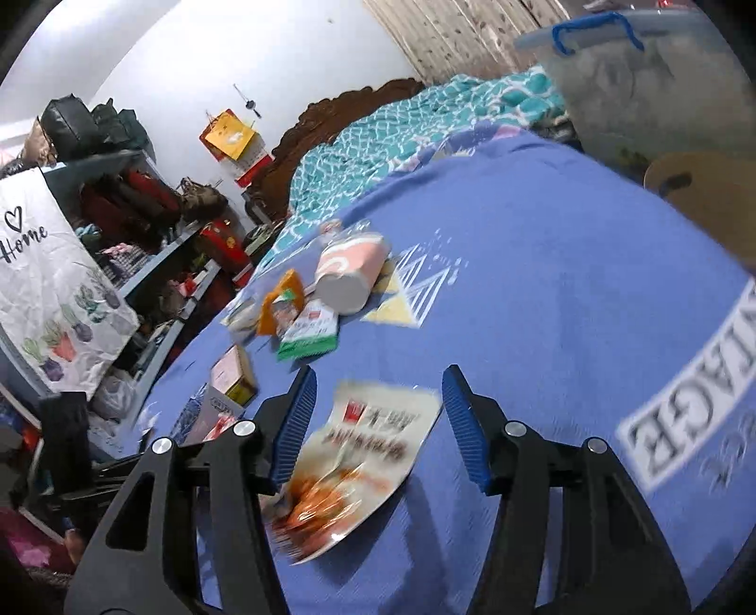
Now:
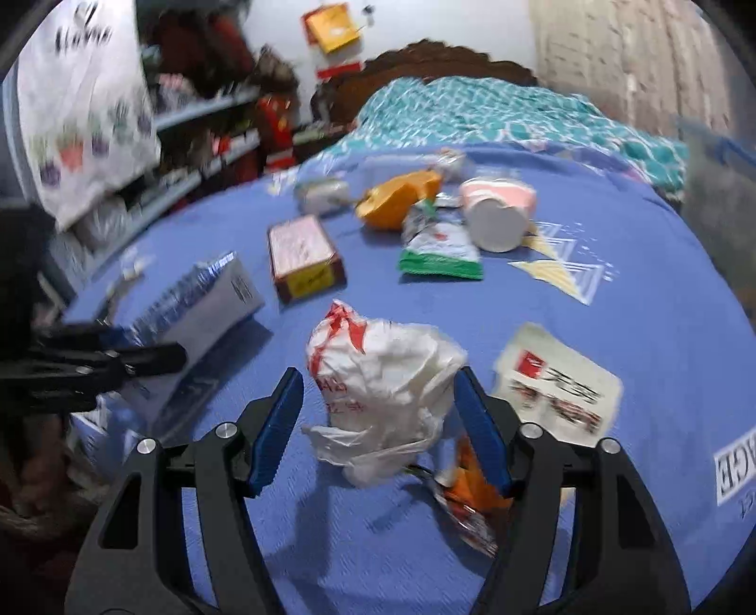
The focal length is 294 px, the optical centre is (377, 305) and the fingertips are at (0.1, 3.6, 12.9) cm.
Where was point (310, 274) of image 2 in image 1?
[232, 395]
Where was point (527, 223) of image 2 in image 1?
[374, 271]
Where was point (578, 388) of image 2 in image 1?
[392, 418]
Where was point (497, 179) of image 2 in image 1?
[347, 239]
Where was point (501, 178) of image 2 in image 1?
[349, 237]
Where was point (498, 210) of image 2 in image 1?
[335, 281]
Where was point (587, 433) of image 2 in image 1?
[391, 462]
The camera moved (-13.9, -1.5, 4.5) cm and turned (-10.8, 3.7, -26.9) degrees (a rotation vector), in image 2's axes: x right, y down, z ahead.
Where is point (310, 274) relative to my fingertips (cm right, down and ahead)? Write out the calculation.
Match in image 1: (232, 395)
Lens distortion: too large to triangulate
Estimated depth ≈ 23.4 cm
Right of the camera ≈ -5.5 cm
Down from the camera ≈ -2.5 cm
Offset = (right, down, depth) − fingertips = (-5.5, -2.5, 23.4) − (0.1, 3.6, 12.9) = (-5.6, -6.1, 10.5) cm
Would closing now pinch that exact spot? no
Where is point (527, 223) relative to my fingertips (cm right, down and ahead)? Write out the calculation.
Match in image 1: (374, 271)
Lens distortion: too large to triangulate
Estimated depth ≈ 22.0 cm
Right of the camera ≈ 12.8 cm
Down from the camera ≈ -7.0 cm
Offset = (right, down, depth) − fingertips = (12.8, -7.0, 22.0) − (0.1, 3.6, 12.9) = (12.7, -10.6, 9.1) cm
Would closing now pinch that exact spot? no
